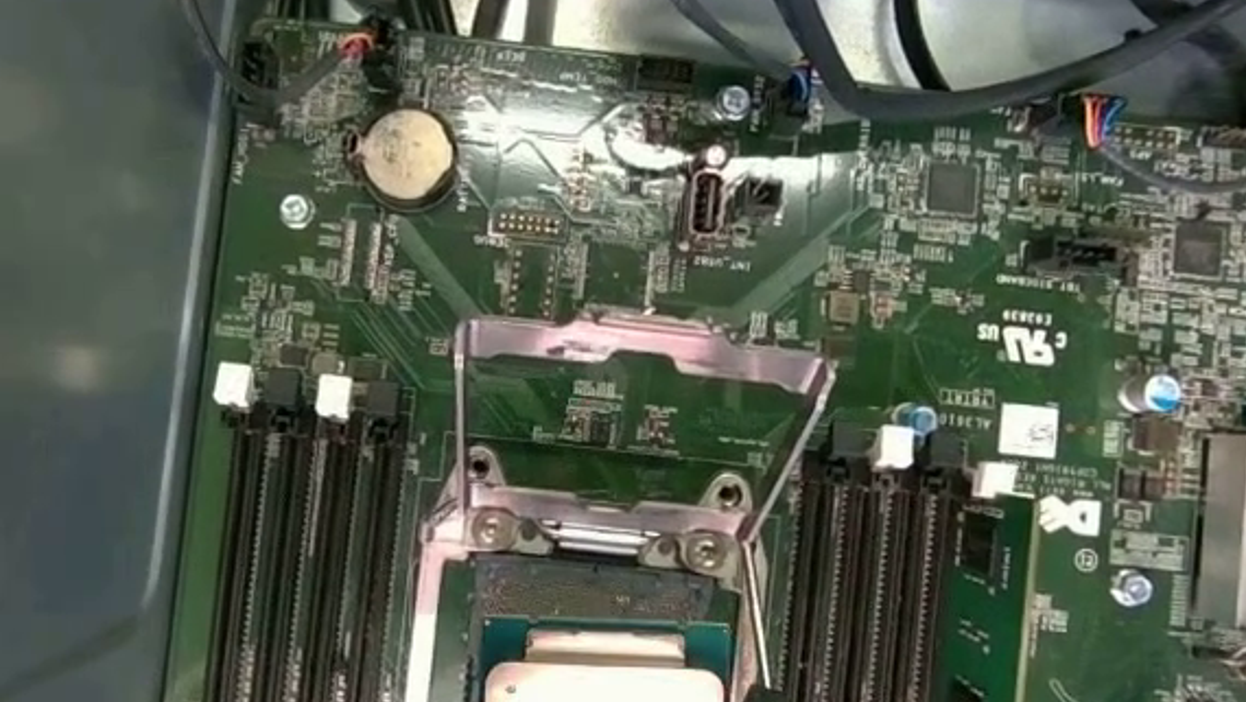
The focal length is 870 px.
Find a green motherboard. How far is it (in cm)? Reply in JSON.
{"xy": [984, 600], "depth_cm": 17.3}
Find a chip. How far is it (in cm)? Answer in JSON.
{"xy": [1199, 248], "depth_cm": 19.6}
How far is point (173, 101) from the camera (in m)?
0.168
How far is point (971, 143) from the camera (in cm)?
19.7
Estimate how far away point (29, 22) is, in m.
0.120
